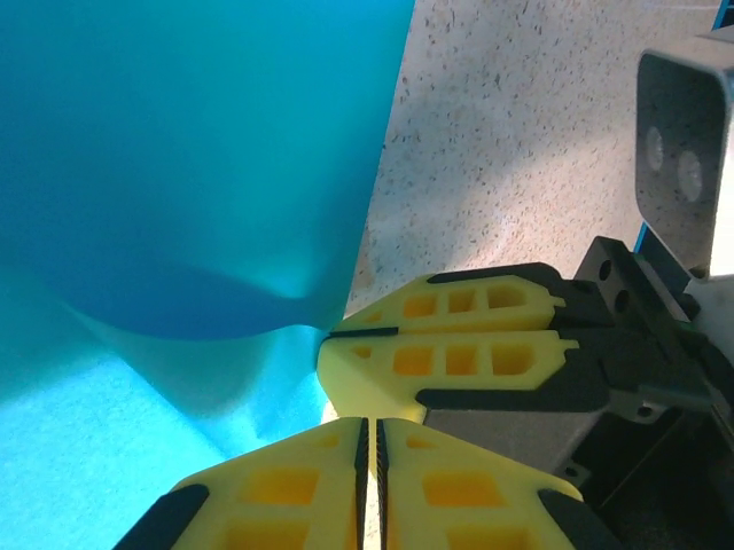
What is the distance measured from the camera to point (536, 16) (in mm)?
177

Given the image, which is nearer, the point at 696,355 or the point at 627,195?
the point at 696,355

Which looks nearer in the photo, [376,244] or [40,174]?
[40,174]

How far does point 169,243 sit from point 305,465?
5.6 cm

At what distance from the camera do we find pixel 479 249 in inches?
8.34

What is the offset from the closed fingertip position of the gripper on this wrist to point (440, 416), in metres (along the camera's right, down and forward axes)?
(0.015, -0.004, 0.003)

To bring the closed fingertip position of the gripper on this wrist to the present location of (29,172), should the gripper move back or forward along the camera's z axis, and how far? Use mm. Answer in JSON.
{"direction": "back", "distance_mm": 19}

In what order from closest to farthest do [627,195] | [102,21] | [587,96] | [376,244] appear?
[102,21] < [376,244] < [587,96] < [627,195]

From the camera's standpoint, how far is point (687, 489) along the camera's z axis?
0.320ft

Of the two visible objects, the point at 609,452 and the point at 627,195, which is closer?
the point at 609,452

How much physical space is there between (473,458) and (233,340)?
2.82 inches

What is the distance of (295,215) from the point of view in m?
0.120

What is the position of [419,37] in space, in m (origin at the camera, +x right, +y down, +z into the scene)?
(0.015, -0.070, 0.132)

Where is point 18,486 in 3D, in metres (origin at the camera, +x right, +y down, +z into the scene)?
(-0.071, 0.043, 0.090)

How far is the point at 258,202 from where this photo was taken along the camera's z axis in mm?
110

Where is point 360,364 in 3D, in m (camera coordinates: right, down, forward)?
(-0.002, 0.023, 0.112)

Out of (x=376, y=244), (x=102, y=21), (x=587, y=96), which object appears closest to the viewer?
(x=102, y=21)

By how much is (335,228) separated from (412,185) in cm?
3.7

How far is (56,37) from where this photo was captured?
0.232 ft

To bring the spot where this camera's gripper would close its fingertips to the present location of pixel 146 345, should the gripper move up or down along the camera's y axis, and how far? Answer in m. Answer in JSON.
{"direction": "up", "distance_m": 0.018}

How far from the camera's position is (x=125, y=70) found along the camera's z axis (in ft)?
0.260

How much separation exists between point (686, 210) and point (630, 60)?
0.238 metres

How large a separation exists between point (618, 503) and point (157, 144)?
0.439 feet

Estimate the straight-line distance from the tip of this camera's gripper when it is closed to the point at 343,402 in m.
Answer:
0.029

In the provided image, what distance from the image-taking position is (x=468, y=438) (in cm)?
9.9

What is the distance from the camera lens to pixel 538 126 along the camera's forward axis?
213mm
